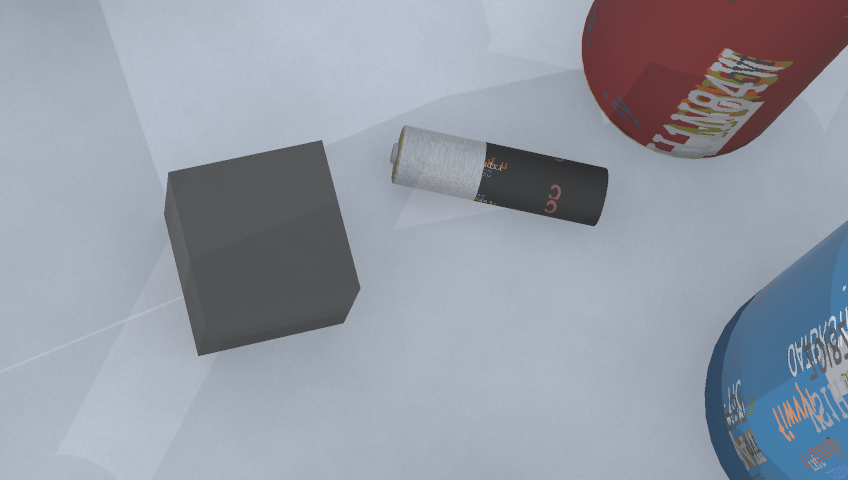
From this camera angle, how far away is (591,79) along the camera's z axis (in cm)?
52.5

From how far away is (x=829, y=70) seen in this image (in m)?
0.54

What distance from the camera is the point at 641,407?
1.690 ft

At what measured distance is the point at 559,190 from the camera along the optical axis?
511 millimetres

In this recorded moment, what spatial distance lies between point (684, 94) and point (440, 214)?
0.224ft

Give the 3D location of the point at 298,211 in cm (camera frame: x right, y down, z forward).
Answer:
(-2.8, -0.6, 47.9)

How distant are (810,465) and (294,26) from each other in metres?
0.16

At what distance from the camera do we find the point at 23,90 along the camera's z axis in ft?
1.68

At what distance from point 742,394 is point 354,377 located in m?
0.09

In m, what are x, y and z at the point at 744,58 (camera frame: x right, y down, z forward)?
(0.068, -0.039, 0.461)

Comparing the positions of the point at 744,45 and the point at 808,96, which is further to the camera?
the point at 808,96

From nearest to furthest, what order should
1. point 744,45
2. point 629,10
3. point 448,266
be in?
1. point 744,45
2. point 629,10
3. point 448,266

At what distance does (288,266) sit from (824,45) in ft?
0.41

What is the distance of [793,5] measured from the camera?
430 millimetres

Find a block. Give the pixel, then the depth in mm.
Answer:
(260, 247), 476 mm

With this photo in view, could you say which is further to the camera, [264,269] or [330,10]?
[330,10]

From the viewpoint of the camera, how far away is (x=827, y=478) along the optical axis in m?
0.46

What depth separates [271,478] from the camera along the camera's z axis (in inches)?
19.61
